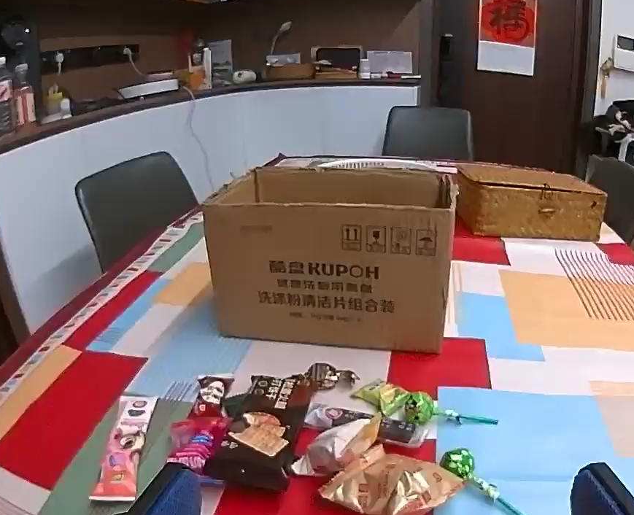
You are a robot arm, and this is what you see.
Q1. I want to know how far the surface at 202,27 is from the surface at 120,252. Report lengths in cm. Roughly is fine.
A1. 194

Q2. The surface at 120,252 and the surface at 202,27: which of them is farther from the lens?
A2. surface at 202,27

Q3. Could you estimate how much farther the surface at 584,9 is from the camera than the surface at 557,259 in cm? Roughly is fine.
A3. 130

